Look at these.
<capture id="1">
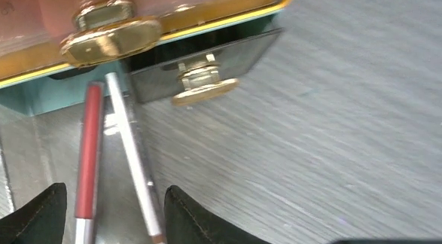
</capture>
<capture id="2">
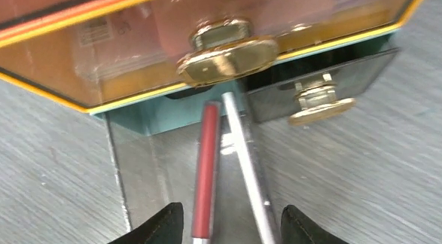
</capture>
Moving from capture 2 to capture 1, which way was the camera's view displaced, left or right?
Right.
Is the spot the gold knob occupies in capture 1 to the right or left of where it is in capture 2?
Left.
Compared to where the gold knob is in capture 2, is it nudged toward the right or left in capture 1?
Left.
